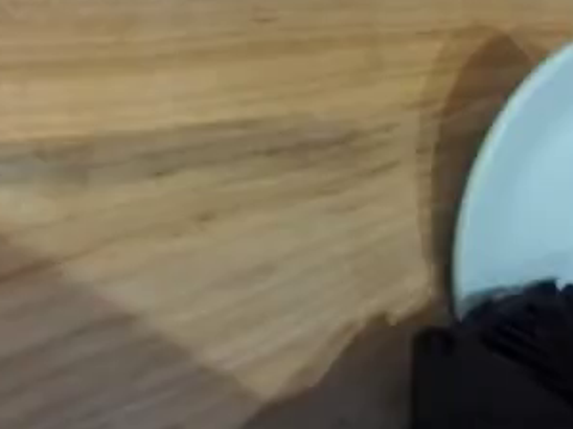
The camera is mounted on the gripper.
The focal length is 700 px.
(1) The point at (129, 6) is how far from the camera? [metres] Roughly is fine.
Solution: About 0.12 metres.
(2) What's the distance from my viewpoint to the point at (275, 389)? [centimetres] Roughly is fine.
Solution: About 14 centimetres.
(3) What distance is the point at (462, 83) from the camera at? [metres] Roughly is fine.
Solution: About 0.19 metres.
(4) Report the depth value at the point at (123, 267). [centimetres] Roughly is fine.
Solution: About 12 centimetres.
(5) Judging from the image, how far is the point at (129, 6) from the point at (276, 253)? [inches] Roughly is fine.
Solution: About 2 inches.
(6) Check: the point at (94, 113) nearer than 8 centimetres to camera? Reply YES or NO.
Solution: NO.
